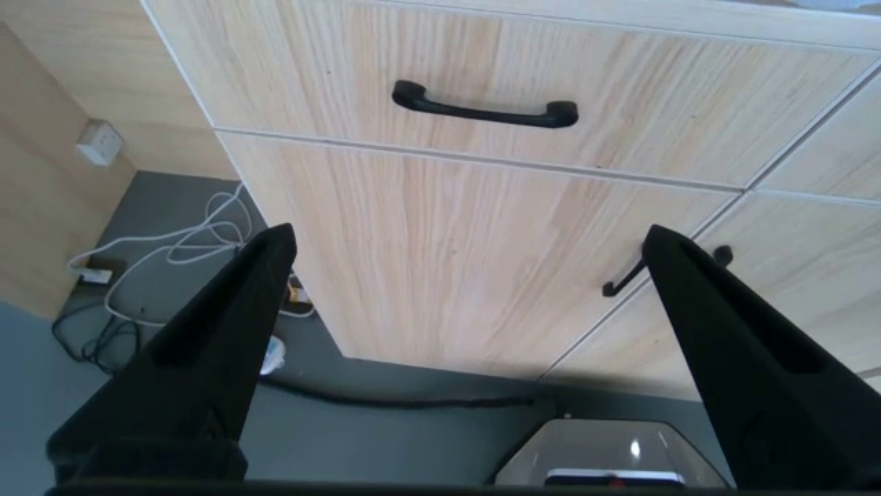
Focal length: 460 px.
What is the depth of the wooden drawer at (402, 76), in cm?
31.2
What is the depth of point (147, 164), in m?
1.201
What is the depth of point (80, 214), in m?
1.072
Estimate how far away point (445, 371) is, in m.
1.049
